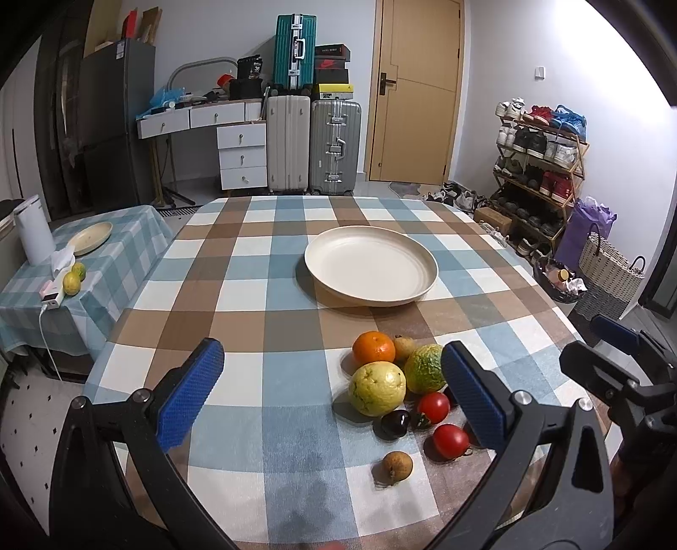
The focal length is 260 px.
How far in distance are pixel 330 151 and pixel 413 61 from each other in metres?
1.40

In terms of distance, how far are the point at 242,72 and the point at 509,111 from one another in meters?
1.92

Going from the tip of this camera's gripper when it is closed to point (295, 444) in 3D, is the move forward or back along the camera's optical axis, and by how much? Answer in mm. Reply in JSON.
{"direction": "forward", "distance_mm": 48}

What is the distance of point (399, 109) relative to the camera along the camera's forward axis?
214.3 centimetres

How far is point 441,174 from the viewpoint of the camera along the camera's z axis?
263.0 cm

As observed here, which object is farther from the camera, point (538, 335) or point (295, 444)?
point (538, 335)

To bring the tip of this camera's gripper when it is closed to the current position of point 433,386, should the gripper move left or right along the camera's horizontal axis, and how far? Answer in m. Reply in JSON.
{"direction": "right", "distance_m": 0.091}

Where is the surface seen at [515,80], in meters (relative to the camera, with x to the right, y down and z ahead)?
(1.583, -1.589, 1.380)

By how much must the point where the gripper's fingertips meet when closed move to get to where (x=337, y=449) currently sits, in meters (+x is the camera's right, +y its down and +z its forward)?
(0.005, 0.120, 0.046)

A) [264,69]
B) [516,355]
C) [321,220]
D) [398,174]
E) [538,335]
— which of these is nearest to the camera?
[516,355]

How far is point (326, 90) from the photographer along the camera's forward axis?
1616mm

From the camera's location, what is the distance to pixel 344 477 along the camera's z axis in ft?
0.51

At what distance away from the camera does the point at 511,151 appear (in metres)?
1.48

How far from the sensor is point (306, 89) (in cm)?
156.0

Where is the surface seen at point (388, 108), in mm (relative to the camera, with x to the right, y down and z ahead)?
(544, -1491, 2129)

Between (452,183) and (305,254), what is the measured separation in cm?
252.4

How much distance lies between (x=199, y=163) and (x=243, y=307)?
225.1 centimetres

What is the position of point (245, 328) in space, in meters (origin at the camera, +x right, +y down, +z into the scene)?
(-0.100, 0.073, 0.284)

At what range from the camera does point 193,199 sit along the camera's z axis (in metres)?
1.89

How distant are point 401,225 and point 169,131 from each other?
70.58 inches

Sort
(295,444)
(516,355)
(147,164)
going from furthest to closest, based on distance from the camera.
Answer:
(147,164)
(516,355)
(295,444)

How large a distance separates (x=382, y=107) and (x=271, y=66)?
1.12 meters

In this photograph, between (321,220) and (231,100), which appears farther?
(231,100)

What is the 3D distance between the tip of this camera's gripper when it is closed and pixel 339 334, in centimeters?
16.4

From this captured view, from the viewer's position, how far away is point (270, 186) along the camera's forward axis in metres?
1.86

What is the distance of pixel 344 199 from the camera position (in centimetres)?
65.6

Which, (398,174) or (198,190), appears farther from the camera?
(398,174)
